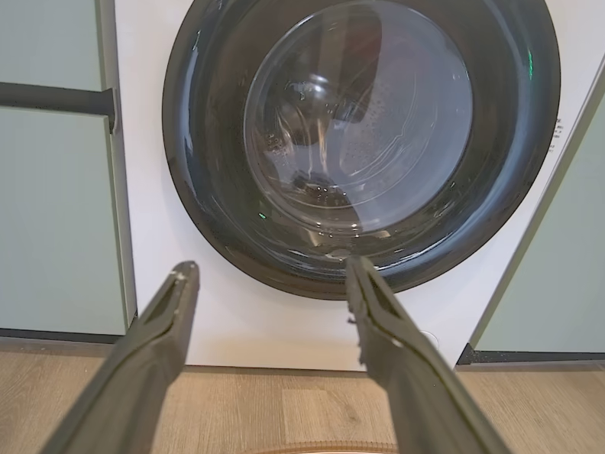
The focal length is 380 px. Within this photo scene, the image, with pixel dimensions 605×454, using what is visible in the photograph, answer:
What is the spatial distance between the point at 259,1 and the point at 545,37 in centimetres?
32.7

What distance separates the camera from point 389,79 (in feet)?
1.558

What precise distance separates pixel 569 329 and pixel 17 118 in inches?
39.44

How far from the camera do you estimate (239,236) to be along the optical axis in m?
0.517

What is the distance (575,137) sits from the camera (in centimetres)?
54.6

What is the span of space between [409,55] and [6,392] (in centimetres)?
82.2

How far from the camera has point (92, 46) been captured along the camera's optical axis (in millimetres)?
408

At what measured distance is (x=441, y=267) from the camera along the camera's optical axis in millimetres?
557

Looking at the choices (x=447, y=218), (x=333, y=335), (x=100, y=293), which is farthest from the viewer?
(x=333, y=335)

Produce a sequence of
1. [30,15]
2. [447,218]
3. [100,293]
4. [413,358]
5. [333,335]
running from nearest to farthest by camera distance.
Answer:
1. [413,358]
2. [30,15]
3. [447,218]
4. [100,293]
5. [333,335]

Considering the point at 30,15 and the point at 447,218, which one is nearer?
the point at 30,15

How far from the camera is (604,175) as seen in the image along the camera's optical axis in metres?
0.586

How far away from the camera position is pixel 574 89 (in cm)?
49.6

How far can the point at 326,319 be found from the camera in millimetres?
640

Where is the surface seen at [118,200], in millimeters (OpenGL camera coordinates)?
(-257, 37, -509)

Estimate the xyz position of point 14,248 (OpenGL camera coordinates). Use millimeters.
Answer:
(-431, -33, -531)

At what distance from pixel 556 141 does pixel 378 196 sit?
254mm

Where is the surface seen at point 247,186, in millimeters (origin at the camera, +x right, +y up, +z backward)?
(-75, 56, -506)

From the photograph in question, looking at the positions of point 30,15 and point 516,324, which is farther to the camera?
point 516,324

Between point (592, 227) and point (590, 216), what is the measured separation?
0.024m

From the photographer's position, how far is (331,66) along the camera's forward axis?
1.497ft

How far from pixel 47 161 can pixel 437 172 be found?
52.5 cm
